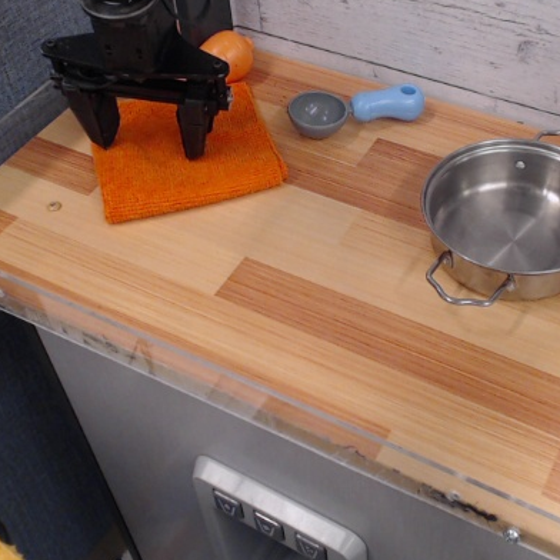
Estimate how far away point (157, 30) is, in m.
0.451
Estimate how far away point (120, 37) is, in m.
0.440
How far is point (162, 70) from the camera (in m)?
0.463
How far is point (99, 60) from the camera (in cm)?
46.5
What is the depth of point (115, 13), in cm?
42.1
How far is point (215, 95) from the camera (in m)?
0.479
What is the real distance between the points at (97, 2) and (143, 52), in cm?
3.5
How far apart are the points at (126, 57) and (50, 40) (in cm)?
5.2
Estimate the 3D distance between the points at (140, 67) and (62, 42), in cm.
5.2
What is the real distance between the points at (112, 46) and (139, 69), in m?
0.019
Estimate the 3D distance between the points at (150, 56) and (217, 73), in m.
0.036
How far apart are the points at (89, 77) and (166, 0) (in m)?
0.065
